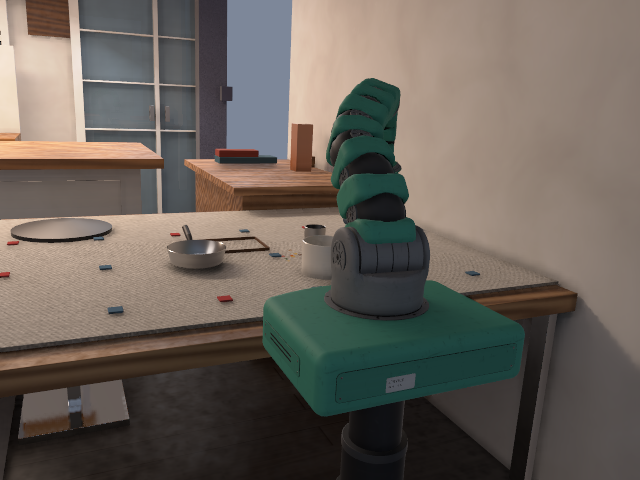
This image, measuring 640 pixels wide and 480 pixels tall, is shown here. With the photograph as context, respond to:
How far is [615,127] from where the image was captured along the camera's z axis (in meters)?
1.603

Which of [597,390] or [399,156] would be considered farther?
[399,156]

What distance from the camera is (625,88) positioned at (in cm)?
156.8

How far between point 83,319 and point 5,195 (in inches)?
64.16

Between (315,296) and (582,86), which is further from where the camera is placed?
(582,86)

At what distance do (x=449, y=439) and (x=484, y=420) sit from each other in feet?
0.557

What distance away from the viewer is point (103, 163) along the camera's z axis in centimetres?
266.2

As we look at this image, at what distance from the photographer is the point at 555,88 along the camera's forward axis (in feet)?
5.875

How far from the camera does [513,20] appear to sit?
193.9 centimetres

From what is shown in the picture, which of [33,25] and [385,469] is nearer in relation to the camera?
[385,469]

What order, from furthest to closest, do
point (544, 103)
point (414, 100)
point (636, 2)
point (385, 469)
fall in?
point (414, 100), point (544, 103), point (636, 2), point (385, 469)

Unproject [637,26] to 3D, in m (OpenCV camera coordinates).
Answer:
(0.872, -0.586, 1.524)

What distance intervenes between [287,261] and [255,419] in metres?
0.827

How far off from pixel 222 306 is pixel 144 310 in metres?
0.196

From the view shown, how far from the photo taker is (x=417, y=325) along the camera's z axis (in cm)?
88.7

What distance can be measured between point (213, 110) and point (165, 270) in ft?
13.635

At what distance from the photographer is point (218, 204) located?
3.162 meters

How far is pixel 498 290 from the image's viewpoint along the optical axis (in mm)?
1723

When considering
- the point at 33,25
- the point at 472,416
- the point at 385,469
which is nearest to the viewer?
the point at 385,469

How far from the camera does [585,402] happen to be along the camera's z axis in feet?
5.757

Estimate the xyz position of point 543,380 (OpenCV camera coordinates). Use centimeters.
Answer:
(76.0, 47.8, 188.8)

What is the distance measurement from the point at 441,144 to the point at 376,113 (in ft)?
4.400

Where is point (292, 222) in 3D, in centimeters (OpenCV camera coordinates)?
(-12.5, -7.9, 251.8)
